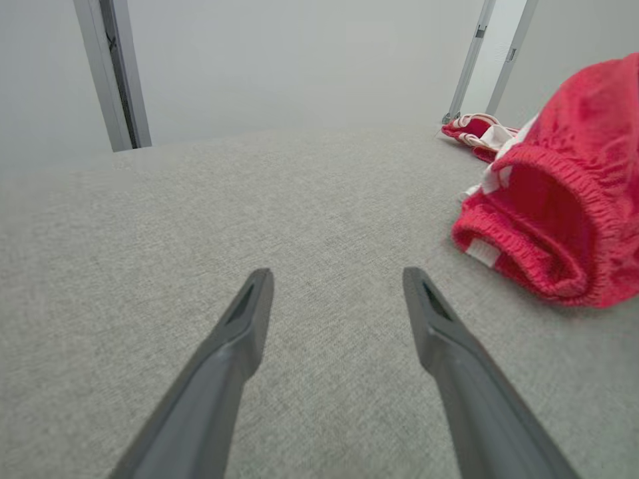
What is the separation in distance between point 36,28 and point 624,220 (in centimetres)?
60.2

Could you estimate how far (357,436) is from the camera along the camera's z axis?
0.400 feet

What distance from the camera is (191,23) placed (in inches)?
19.20

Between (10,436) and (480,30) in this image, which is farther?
(480,30)

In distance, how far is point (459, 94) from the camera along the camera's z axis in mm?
1048

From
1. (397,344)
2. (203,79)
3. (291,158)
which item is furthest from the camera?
(203,79)

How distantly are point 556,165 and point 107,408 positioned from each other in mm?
235

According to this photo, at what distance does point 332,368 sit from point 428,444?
0.047 meters

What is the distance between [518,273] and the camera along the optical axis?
20.5cm

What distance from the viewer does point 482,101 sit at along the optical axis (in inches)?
41.03

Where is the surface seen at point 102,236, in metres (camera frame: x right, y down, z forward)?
(-0.122, -0.002, 0.193)

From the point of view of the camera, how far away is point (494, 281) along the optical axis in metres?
0.208

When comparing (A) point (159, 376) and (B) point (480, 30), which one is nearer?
(A) point (159, 376)

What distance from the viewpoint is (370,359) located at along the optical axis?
147mm

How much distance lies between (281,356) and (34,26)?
0.506 m

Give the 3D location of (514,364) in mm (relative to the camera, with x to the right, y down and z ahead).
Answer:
(99, 64, 160)

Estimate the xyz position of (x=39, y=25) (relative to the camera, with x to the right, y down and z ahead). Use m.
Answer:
(-0.334, -0.255, 0.389)

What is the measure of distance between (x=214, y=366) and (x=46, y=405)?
0.094 m

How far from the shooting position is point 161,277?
0.557 ft

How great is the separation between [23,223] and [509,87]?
1166 mm

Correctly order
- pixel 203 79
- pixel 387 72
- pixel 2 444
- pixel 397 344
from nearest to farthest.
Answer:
pixel 2 444 < pixel 397 344 < pixel 203 79 < pixel 387 72

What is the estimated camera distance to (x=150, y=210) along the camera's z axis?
21.5 centimetres

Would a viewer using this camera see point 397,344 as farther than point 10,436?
Yes
